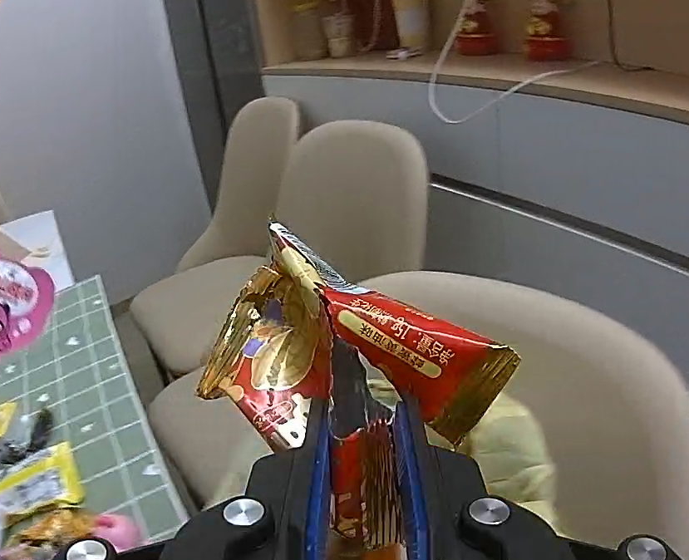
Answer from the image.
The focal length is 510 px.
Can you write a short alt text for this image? Gripper holding up a torn, shiny food wrapper in a room with beige chairs.
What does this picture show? A gripper holds a torn red and gold snack wrapper in front of beige chairs, with a green grid-patterned table covered in small items to the left.
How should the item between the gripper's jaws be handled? Keep a steady grip on the lower part of the torn wrapper and move it slowly so that it doesn't slip or rip further.
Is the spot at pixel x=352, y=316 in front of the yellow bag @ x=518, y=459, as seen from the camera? Yes.
